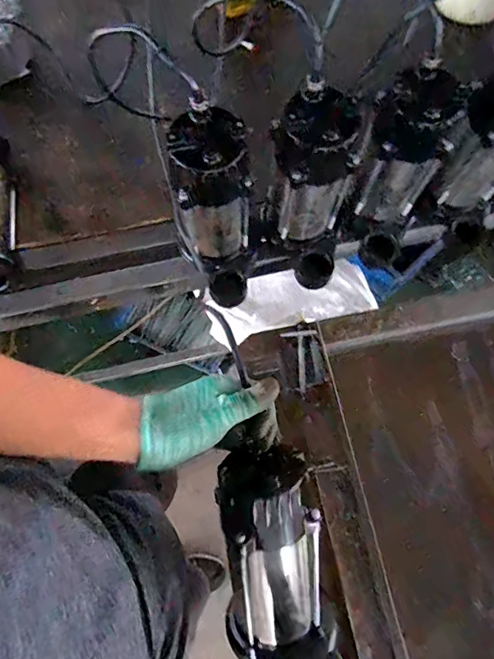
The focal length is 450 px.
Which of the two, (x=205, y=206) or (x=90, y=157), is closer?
(x=205, y=206)

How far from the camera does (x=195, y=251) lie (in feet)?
2.102

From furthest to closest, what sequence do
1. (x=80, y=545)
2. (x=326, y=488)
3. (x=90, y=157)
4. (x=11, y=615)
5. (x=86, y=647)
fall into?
1. (x=90, y=157)
2. (x=326, y=488)
3. (x=80, y=545)
4. (x=86, y=647)
5. (x=11, y=615)

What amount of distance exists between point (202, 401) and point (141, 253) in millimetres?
380

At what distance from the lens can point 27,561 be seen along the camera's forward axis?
291 mm

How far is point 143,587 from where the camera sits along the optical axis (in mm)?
406

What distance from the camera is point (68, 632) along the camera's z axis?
0.976 feet

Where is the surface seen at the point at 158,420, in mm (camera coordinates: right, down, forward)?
(-74, 77, 373)

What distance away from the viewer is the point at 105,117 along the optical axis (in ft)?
2.526

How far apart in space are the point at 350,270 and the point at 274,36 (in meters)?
0.490

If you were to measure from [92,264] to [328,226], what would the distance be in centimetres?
36.0

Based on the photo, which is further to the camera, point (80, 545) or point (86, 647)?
point (80, 545)

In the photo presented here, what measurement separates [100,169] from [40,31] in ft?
0.742

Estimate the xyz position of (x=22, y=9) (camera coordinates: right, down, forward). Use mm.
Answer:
(-353, -503, 722)

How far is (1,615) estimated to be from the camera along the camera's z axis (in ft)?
0.806

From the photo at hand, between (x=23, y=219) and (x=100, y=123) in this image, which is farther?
(x=100, y=123)

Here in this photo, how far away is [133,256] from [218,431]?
399mm

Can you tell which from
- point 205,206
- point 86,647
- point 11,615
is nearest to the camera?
point 11,615

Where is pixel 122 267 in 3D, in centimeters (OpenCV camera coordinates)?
(-19.1, -9.5, 69.1)

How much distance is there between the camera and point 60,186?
2.392 ft

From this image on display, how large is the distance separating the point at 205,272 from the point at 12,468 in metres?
0.388

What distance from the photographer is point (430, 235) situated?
0.735m

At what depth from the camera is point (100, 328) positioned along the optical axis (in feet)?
4.089
